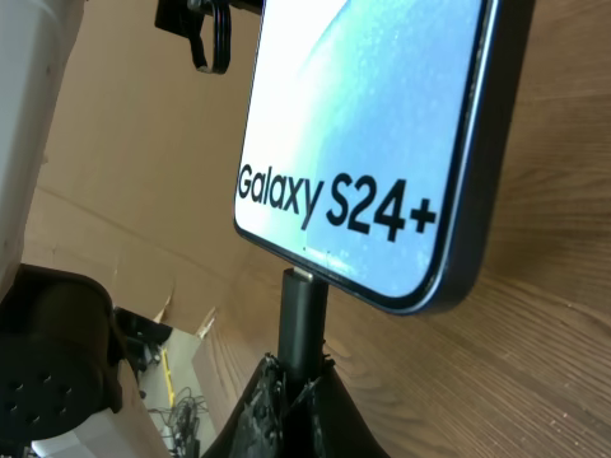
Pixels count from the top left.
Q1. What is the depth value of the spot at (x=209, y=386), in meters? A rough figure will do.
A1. ~0.80 meters.

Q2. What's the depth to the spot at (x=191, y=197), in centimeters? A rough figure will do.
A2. ~86 centimeters.

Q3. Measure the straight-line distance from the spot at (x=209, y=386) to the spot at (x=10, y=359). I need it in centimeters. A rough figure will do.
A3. ~63 centimeters.

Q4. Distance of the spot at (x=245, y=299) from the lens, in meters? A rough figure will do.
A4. ~0.84 meters.

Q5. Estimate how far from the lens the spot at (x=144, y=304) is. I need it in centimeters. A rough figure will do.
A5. ~85 centimeters.

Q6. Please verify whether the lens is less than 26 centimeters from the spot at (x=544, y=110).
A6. No.

